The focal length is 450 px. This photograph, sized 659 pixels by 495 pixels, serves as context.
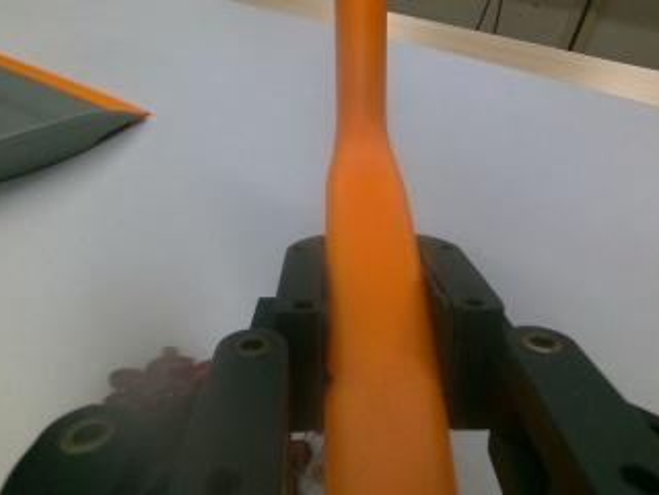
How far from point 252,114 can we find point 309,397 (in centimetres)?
22.1

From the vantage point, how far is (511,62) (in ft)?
1.157

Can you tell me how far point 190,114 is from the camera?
267mm

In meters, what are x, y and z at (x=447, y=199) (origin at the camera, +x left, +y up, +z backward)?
(-0.057, 0.023, -0.217)

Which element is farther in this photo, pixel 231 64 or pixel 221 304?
pixel 231 64

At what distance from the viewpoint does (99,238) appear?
19.9 cm

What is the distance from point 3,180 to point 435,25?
0.356 meters

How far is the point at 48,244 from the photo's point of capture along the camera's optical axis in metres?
0.197

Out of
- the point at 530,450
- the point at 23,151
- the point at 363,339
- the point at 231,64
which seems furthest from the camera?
the point at 231,64

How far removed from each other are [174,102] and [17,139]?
9.3cm

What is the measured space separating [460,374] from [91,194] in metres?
0.206

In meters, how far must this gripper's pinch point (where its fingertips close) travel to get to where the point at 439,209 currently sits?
0.112

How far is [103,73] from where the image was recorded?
11.89 inches

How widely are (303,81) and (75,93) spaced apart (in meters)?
0.142

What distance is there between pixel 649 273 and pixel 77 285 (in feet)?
0.779

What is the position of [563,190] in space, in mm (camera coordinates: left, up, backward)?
(-116, 28, -221)

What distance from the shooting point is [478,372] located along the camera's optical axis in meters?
0.076

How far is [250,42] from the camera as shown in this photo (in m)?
0.331

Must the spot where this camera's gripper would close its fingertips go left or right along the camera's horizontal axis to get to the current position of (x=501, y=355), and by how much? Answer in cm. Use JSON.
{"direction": "right", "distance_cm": 1.9}

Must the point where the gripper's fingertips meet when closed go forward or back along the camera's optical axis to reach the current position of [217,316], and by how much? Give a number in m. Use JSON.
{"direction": "forward", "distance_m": 0.059}

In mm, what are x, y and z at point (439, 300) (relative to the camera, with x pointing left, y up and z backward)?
(-20, -10, -81)

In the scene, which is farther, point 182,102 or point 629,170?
point 182,102

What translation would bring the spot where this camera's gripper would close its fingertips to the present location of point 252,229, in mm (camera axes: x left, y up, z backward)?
(44, 16, -90)

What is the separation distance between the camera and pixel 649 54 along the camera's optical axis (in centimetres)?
113.6

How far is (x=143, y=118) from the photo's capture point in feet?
0.860

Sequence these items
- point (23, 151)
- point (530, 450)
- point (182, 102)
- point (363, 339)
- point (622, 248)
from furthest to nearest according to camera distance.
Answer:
1. point (182, 102)
2. point (23, 151)
3. point (622, 248)
4. point (363, 339)
5. point (530, 450)

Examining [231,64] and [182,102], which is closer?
[182,102]
